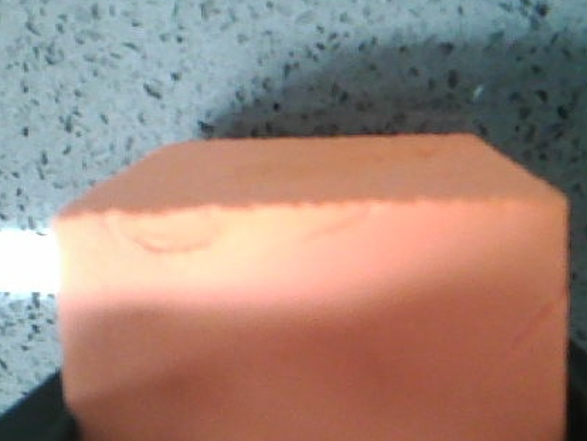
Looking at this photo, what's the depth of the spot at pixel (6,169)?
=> Roughly 15.1 cm.
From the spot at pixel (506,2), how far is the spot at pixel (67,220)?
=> Estimated: 9.1 cm.
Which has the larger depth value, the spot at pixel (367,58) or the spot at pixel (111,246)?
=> The spot at pixel (367,58) is farther.
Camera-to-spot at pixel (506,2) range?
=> Approximately 12.9 cm.
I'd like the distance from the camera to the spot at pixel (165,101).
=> Looks like 14.3 cm.
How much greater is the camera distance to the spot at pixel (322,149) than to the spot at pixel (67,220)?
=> About 3.7 cm.
